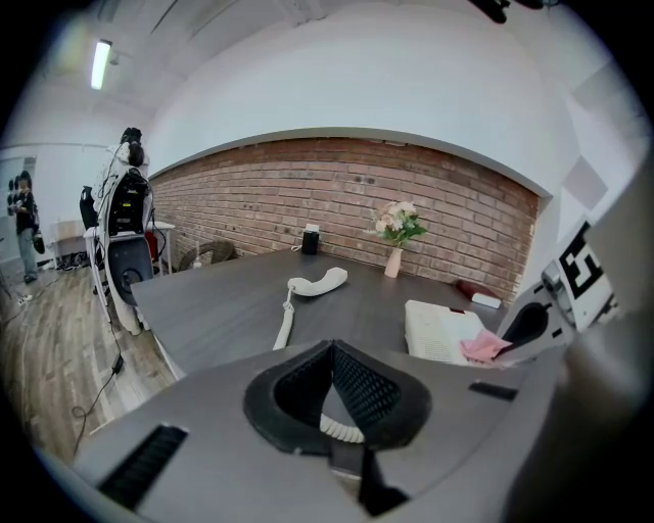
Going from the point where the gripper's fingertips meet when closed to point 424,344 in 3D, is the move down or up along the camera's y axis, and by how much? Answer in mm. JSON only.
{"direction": "down", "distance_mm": 59}

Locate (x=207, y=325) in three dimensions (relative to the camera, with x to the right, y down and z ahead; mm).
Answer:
(-193, 99, 196)

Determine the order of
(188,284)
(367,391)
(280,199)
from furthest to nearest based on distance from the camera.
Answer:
(280,199)
(188,284)
(367,391)

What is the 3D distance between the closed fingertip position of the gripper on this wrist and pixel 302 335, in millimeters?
148

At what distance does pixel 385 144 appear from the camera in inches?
26.89

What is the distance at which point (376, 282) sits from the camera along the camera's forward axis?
0.56 metres

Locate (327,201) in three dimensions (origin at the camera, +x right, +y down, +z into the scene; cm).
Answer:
(-1.3, -35.2, 84.3)

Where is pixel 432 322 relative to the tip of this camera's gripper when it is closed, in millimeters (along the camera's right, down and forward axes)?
(161, 44, 106)

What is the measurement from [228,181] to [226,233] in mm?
434

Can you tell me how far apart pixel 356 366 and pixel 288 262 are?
0.57m

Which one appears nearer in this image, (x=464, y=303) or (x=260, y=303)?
(x=260, y=303)

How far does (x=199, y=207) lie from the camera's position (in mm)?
1201

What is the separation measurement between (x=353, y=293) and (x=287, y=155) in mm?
953

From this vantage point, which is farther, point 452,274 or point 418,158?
point 452,274

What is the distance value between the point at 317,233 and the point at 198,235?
4.430 ft

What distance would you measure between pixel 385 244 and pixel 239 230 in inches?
41.22

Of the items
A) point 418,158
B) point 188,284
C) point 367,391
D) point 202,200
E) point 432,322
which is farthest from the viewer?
point 202,200

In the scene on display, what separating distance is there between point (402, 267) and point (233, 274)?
77.3cm

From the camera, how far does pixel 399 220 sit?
55.3 cm

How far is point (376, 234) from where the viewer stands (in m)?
0.59

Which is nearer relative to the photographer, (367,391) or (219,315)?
(367,391)

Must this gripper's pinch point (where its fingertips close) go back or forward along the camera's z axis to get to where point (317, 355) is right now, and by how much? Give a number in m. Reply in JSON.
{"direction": "back", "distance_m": 0.024}

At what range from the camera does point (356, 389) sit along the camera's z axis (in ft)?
0.23

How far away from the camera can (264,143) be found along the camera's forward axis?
2.903 feet

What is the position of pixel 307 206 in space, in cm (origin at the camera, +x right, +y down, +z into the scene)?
(-13.6, -33.8, 88.6)

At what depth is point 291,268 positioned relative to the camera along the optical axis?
21.26 inches

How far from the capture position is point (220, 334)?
188 mm
